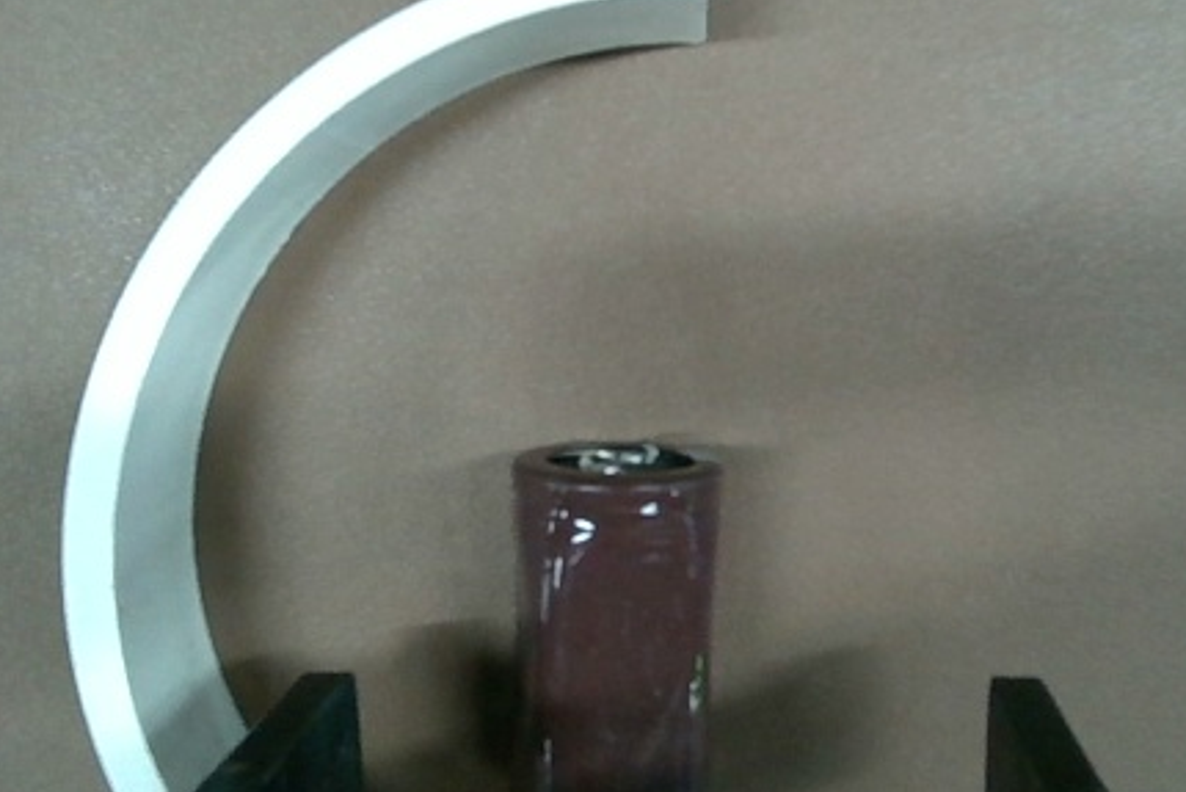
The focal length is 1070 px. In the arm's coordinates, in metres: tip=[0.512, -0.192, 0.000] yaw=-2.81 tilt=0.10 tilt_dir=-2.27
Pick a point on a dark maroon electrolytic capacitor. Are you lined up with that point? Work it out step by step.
Dark maroon electrolytic capacitor: pixel (619, 680)
Going straight down, the gripper lands at: (672, 736)
Error right in the image ≈ -0.007 m
Error up in the image ≈ 0.016 m
Image right, in the arm's axes = (cos(yaw), sin(yaw)) = (cos(-2.81), sin(-2.81)) = (-0.946, -0.326)
Image up, in the arm's axes = (-sin(yaw), cos(yaw)) = (0.326, -0.946)
Move = error right × image right + error up × image up = -0.007 × (-0.946, -0.326) + 0.016 × (0.326, -0.946) = (0.012, -0.013) m
New position = tip + move = (0.512, -0.192) + (0.012, -0.013) = (0.524, -0.205) m
Length of the move = √(0.012² + (-0.013)²) = 0.018 m
Lined up (within 0.02 m)? 0.018 < 0.02, so yes
